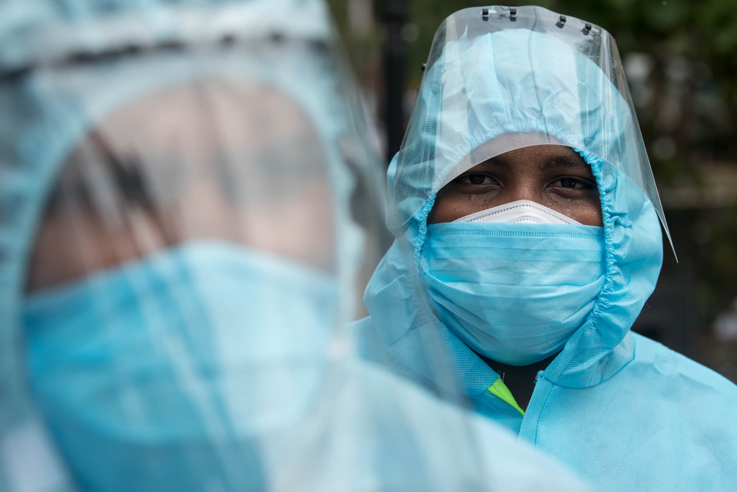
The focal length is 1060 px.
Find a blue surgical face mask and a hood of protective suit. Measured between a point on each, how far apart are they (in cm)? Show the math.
Blue surgical face mask: pixel (513, 283), depth ~ 88.7 cm
Hood of protective suit: pixel (488, 123), depth ~ 92.8 cm
Difference across the image ~ 14.0 cm
Depth difference = 92.8 - 88.7 = 4.1 cm
Total distance = sqrt(difference across the image**2 + depth difference**2) = sqrt(14.0**2 + 4.1**2) = 14.6 cm
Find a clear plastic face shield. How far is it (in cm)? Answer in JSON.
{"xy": [517, 101], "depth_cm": 93.0}
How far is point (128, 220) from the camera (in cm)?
60.9
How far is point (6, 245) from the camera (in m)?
0.602
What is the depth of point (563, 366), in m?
0.890
